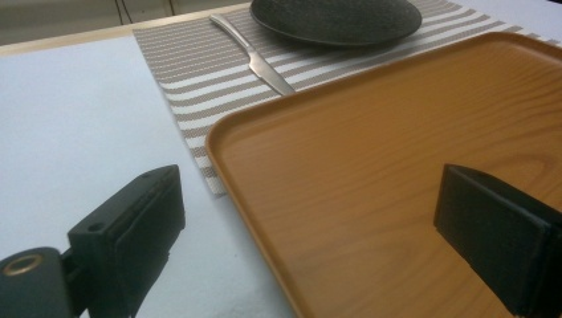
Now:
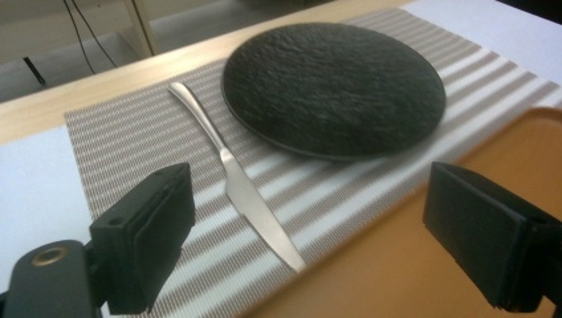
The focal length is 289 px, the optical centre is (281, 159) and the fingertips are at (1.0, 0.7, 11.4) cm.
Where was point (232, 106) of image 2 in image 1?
[257, 17]
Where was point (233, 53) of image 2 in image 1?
out of view
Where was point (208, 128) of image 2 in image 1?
[239, 37]
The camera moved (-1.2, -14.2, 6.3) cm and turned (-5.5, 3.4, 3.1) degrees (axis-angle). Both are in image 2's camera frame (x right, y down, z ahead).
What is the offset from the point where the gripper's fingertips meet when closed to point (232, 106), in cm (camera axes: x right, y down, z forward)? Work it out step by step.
In image 1: (257, 17)
Lens distortion: small
Without the rotation = (257, 17) rotated by (5.5, -3.4, -3.1) degrees = (229, -18)
Disparity in y = -18 - 106 = -124 px
Pixels from centre = -18 - 159 = -177 px
Depth = (focal length * move down - pixels from centre * move ahead) / disparity = (289 * (-14.2) - (-177) * 6.3) / (-124) = (-4103.8 - (-1115.1)) / (-124) = -2988.7 / (-124) = 24.1 cm
Right of the camera = (x - centre x) * depth / focal length = (232 - 281) * 24.1 / 289 = -4.1 cm
Down from the camera = (y - centre y) * depth / focal length = (106 - 159) * 24.1 / 289 = -4.4 cm
From the fingertips = (right, down, depth) - fingertips = (-4.1, -4.4, 24.1) - (1.0, 0.7, 11.4) = (-5.1, -5.1, 12.7) cm
Would closing now pinch that exact spot? no
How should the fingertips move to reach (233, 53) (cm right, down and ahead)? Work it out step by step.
In image 1: out of view, so can't triangulate
Depth by eye ~ 29.1 cm
Right of the camera = (x - centre x) * depth / focal length = (233 - 281) * 29.1 / 289 = -4.8 cm
Down from the camera = (y - centre y) * depth / focal length = (53 - 159) * 29.1 / 289 = -10.7 cm
From the fingertips = (right, down, depth) - fingertips = (-4.8, -10.7, 29.1) - (1.0, 0.7, 11.4) = (-5.8, -11.4, 17.7) cm
Would closing now pinch that exact spot? no
